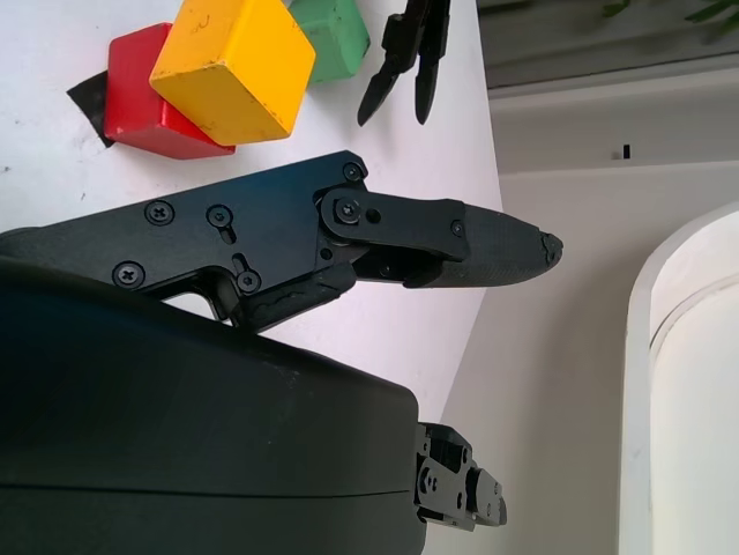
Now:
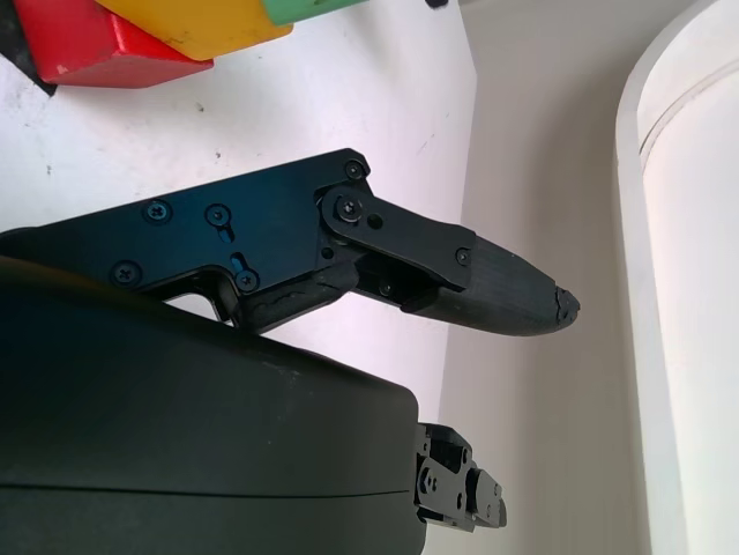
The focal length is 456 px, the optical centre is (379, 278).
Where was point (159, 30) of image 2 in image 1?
[194, 117]
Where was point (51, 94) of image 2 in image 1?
[108, 146]
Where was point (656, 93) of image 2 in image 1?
[674, 279]
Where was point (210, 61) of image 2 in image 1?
[232, 148]
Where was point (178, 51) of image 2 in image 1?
[207, 136]
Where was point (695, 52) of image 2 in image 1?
[715, 252]
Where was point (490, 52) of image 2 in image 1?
[527, 215]
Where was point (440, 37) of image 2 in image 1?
[471, 189]
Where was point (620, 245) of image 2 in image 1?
[617, 415]
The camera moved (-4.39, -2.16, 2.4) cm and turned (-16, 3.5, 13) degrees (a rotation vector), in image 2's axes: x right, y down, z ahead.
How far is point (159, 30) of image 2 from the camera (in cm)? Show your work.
Same point in image 1: (194, 117)
Lens distortion: small
Without the rotation = (194, 117) rotated by (16, -3.5, -13) degrees = (78, 8)
Disparity in x = 78 - 159 = -81 px
Pixels from centre = 78 - 379 = -301 px
Depth = (focal length · move right - pixels from centre · move ahead) / disparity = (456 · (-4.39) - (-301) · 2.4) / (-81) = (-2001.84 - (-722.4)) / (-81) = -1279.44 / (-81) = 15.8 cm
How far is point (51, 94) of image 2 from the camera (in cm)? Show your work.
Same point in image 1: (108, 146)
Lens distortion: small
Without the rotation = (108, 146) rotated by (16, -3.5, -13) degrees = (-8, 66)
Disparity in x = -8 - 51 = -59 px
Pixels from centre = -8 - 379 = -387 px
Depth = (focal length · move right - pixels from centre · move ahead) / disparity = (456 · (-4.39) - (-387) · 2.4) / (-59) = (-2001.84 - (-928.8)) / (-59) = -1073.04 / (-59) = 18.2 cm
